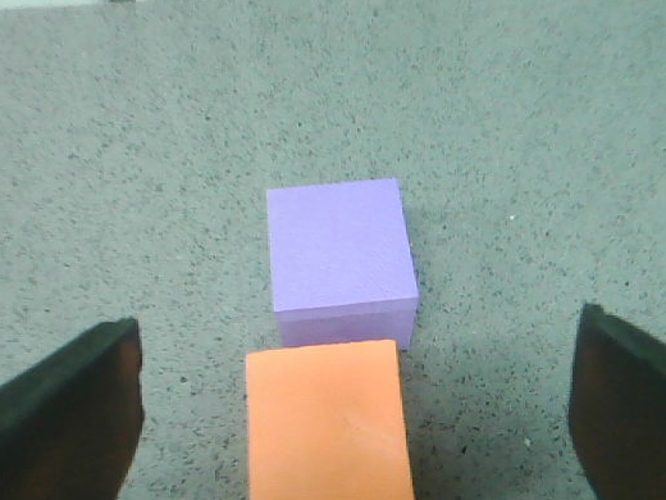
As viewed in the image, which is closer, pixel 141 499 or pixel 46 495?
pixel 46 495

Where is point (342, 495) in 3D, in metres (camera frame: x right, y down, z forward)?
(0.003, 0.084, 0.222)

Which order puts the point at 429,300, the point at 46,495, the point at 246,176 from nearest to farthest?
1. the point at 46,495
2. the point at 429,300
3. the point at 246,176

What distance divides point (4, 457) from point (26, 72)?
40.4cm

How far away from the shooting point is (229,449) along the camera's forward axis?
0.289 metres

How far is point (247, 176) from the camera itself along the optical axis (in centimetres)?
36.3

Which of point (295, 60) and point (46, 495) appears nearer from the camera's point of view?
point (46, 495)

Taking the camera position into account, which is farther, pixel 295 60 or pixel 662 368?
pixel 295 60

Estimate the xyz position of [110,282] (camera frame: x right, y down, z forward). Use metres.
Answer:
(-0.115, 0.017, 0.333)

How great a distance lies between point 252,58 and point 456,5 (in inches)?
5.80

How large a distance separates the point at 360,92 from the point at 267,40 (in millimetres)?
80

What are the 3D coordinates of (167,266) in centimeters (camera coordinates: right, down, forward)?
(-8.8, 0.8, 33.7)

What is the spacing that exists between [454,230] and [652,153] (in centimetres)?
13.1

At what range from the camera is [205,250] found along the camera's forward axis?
34.0 centimetres

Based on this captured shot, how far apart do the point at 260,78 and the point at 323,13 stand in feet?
0.239

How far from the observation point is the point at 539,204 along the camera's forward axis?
347 mm

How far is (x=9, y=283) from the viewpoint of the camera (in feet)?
1.098

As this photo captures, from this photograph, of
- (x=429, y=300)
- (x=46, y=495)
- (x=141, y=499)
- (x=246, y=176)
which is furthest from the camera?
(x=246, y=176)

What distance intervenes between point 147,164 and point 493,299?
0.211 metres

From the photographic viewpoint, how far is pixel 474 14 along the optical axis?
42.5 centimetres

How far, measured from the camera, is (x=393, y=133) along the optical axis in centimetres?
37.4

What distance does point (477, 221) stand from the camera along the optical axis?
34.2cm

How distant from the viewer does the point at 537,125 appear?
37.5cm
